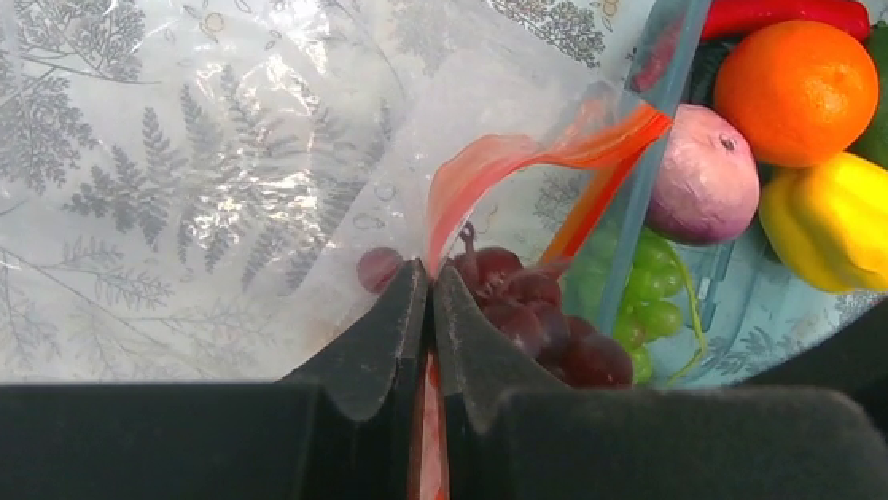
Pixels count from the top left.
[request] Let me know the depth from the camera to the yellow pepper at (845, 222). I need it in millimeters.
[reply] approximately 326 mm
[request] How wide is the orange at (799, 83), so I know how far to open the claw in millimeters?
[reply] approximately 70 mm
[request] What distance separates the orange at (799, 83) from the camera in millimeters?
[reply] approximately 301 mm
